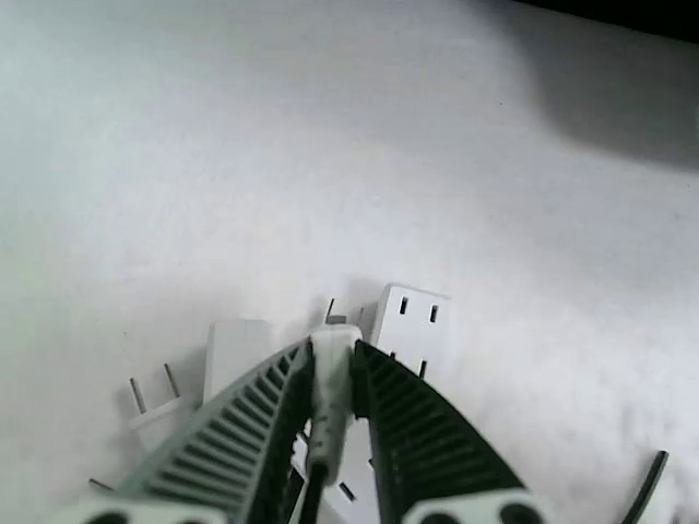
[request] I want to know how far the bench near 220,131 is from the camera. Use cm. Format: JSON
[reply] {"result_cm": 22.3}
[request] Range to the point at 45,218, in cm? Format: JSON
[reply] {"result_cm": 20.0}
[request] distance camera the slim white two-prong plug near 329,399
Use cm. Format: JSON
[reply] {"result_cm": 12.2}
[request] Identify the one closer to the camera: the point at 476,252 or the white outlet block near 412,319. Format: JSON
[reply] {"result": "white outlet block near 412,319"}
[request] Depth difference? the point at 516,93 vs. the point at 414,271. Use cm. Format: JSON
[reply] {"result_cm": 3.5}
